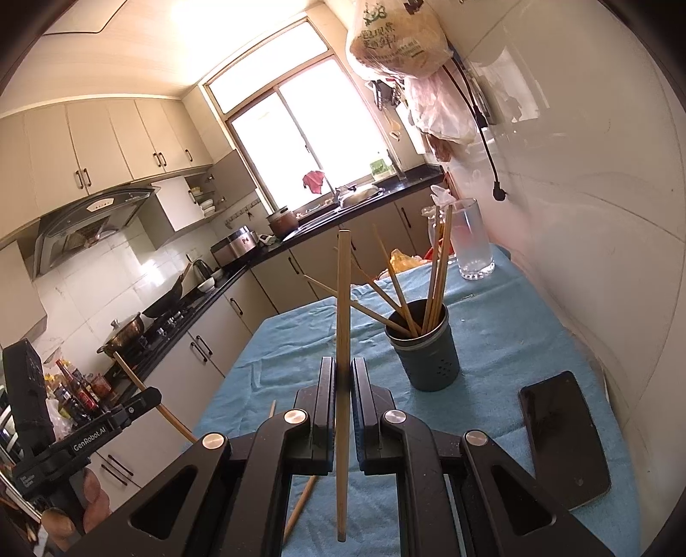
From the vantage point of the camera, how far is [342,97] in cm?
162.9

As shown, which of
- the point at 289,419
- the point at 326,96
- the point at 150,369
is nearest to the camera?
the point at 289,419

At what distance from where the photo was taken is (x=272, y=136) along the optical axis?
1.886m

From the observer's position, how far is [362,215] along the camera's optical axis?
1.490m

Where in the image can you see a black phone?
[562,433]

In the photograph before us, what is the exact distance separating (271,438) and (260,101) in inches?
97.16

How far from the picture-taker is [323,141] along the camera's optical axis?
184.0 centimetres

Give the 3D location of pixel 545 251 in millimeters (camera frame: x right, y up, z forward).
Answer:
(476, 103, 459)

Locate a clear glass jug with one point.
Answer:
(472,240)

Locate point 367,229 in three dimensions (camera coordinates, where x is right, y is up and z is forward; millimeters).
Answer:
(175, 399, 1523)

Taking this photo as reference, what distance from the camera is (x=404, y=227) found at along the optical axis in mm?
1473

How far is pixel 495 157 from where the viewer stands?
20.48 inches

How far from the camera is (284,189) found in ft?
6.904

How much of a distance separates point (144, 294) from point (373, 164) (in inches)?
75.25

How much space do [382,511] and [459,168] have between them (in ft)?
3.764

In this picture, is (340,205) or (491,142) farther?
(340,205)

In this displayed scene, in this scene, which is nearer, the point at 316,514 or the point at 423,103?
the point at 316,514

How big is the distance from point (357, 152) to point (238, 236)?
110.7 cm

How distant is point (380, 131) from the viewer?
65.93 inches
